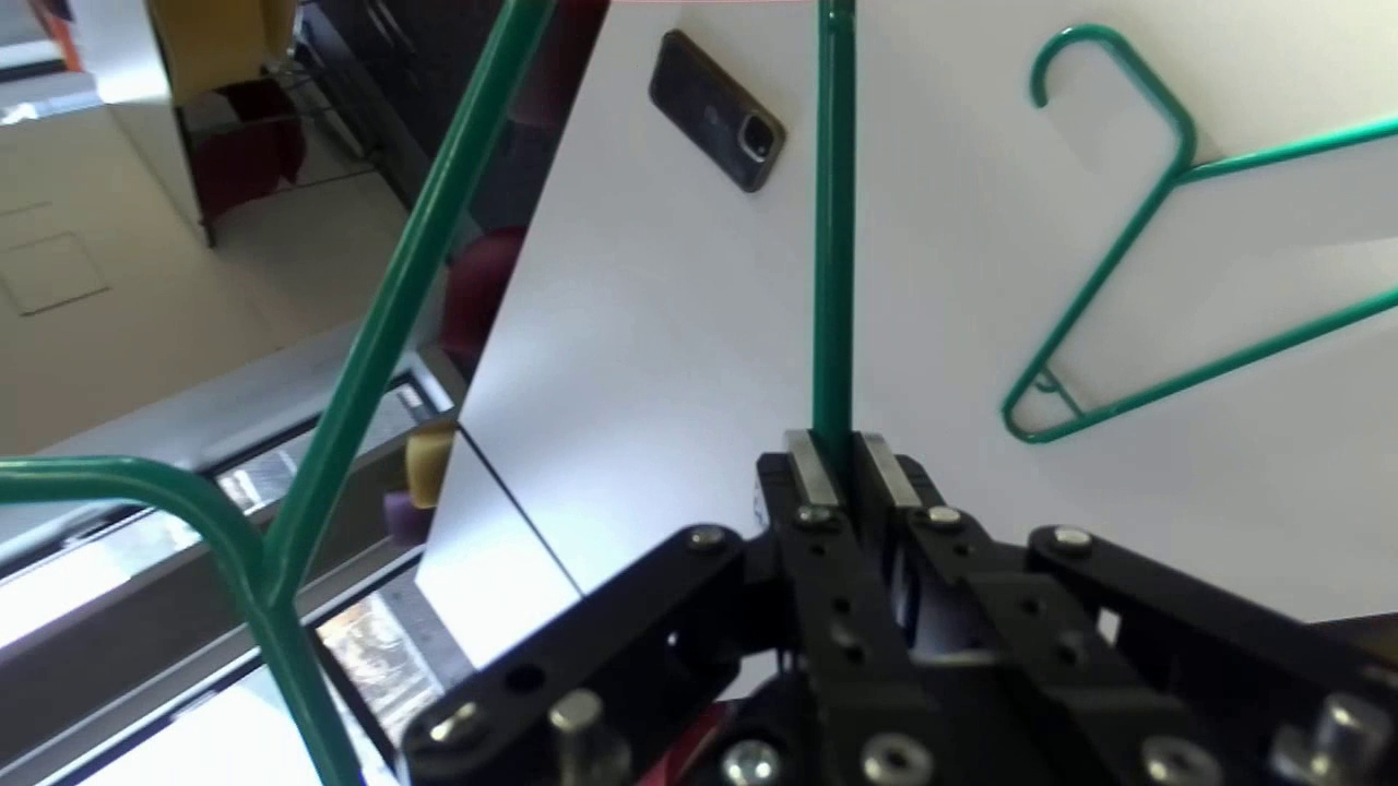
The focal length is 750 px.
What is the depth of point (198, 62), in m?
2.099
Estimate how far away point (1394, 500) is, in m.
0.449
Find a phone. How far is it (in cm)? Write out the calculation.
Position in the image: (701, 99)
Edges: (659, 56), (771, 166)
Apparent size = √((771 - 659)² + (166 - 56)²) = 157 px
True size ≈ 14.9 cm
Depth = focal length × true size / apparent size = 750 × 14.9 / 157 = 71.2 cm
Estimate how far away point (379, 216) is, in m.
3.198
